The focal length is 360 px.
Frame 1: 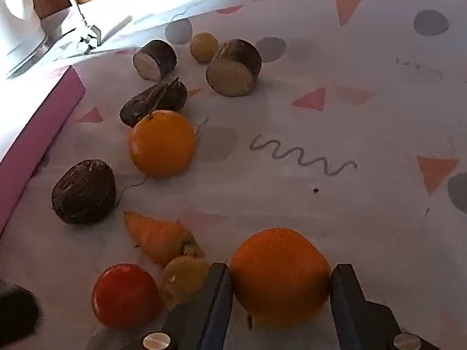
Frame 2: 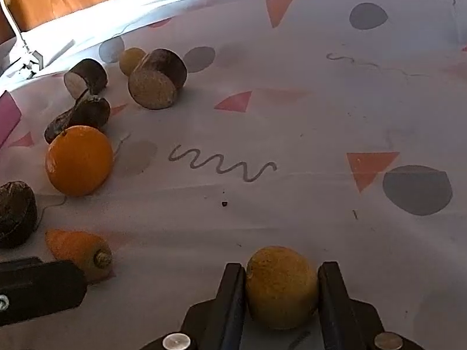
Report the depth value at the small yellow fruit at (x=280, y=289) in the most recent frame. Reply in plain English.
Close to 104 mm.
